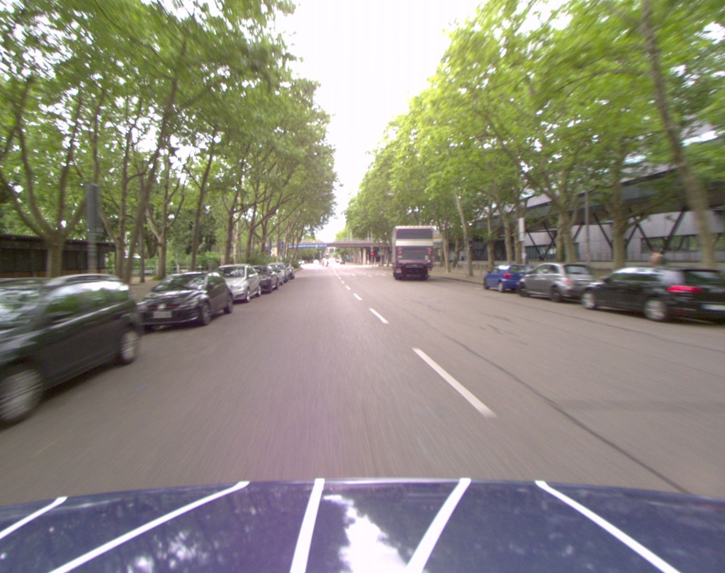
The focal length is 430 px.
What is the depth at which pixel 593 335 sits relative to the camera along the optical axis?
9771 mm

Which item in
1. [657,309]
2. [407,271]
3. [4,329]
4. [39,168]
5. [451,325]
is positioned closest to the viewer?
[4,329]

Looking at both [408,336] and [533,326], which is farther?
[533,326]

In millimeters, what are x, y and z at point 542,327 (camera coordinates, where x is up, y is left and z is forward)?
(-931, -4187, 10786)

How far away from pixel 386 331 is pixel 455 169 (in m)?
20.9

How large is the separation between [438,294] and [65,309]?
52.6 feet

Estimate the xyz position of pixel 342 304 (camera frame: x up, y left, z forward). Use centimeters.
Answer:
(-64, 82, 1558)

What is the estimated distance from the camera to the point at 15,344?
447 centimetres

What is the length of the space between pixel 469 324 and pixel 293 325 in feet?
14.4

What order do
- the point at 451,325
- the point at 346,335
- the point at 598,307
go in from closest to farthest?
the point at 346,335 < the point at 451,325 < the point at 598,307

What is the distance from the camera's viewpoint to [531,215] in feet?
150

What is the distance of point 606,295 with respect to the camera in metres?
13.3

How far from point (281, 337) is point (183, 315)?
279cm

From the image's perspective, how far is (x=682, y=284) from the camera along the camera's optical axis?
11.1 meters

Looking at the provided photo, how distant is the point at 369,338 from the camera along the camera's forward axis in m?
9.12

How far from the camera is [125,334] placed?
703cm

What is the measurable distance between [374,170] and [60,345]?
128 ft

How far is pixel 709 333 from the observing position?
1057 cm

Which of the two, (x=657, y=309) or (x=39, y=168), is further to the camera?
(x=39, y=168)

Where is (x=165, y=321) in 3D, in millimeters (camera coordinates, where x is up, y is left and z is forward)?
(-852, 4915, 10224)

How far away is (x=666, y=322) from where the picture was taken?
11.2 metres

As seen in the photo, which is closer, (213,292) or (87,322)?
(87,322)

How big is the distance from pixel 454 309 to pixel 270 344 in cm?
723
